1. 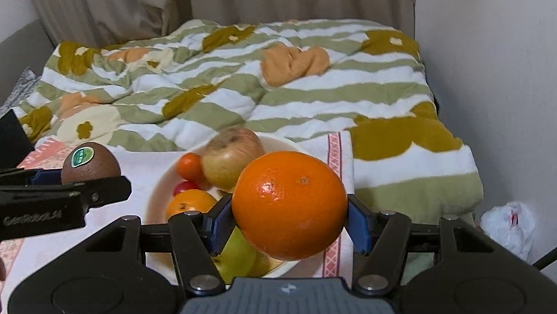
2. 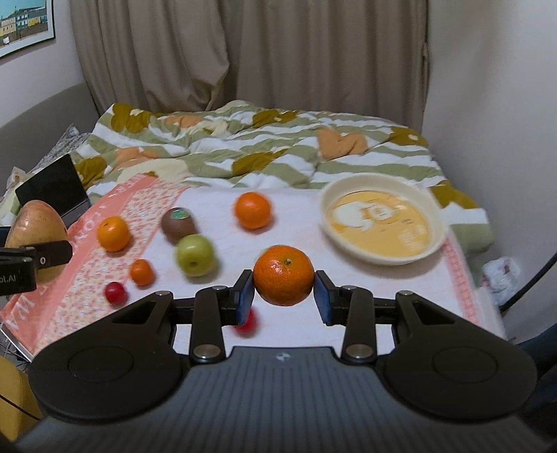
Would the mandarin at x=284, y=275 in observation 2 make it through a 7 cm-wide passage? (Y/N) Y.
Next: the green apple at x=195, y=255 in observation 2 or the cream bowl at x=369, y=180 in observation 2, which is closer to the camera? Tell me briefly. Should be the green apple.
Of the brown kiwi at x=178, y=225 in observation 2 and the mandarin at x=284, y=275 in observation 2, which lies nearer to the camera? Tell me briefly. The mandarin is in front.
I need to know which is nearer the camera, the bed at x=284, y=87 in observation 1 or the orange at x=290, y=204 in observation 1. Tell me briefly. That's the orange.
